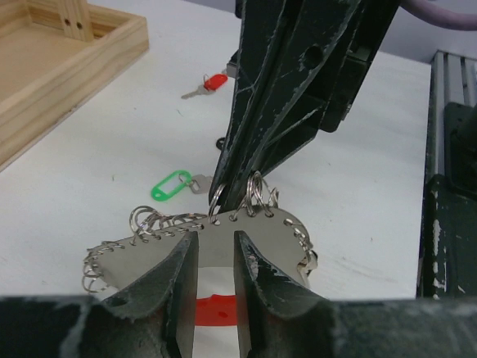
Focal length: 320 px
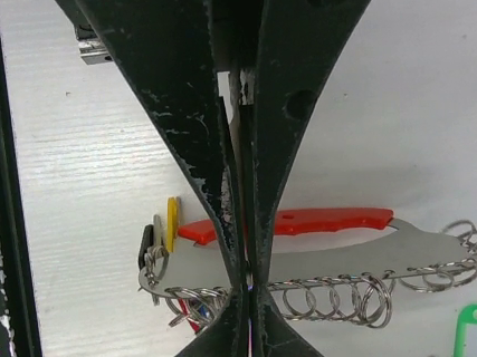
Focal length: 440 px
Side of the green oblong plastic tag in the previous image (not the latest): left.
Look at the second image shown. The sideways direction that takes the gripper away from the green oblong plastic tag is left.
